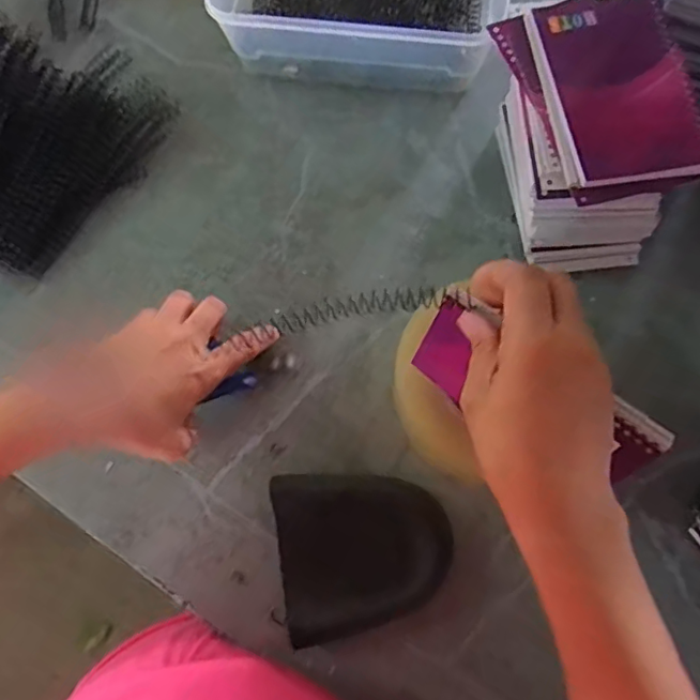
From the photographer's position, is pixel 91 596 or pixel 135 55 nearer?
pixel 135 55

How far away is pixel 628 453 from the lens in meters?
0.31

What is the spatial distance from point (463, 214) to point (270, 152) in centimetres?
16.7

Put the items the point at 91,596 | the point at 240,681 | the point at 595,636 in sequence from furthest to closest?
the point at 91,596, the point at 240,681, the point at 595,636

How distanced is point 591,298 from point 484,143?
15.7cm

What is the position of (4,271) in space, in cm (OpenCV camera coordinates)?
(-25.9, -5.9, 46.6)

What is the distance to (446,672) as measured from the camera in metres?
0.38

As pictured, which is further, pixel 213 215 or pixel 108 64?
pixel 108 64

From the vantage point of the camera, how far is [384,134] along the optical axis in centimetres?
51.1

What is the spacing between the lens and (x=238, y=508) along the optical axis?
41.6 centimetres

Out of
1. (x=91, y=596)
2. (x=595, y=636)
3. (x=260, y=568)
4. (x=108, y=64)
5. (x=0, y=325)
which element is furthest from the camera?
(x=91, y=596)

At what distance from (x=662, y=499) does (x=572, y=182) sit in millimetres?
216

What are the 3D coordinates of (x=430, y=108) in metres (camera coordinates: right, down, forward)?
(0.069, -0.207, 0.521)

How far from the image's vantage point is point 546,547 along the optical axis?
0.25 m

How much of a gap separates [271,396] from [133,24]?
0.38 metres

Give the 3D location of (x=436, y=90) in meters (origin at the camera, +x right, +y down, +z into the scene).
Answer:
(0.074, -0.223, 0.521)

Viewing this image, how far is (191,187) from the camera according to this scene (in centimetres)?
49.1

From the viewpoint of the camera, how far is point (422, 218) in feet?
1.57

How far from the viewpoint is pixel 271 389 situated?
1.434 ft

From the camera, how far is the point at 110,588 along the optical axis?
47.74 inches

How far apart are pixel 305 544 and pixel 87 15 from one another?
1.648 feet

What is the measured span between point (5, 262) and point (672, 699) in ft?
1.60

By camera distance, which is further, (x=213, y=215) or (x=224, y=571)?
(x=213, y=215)
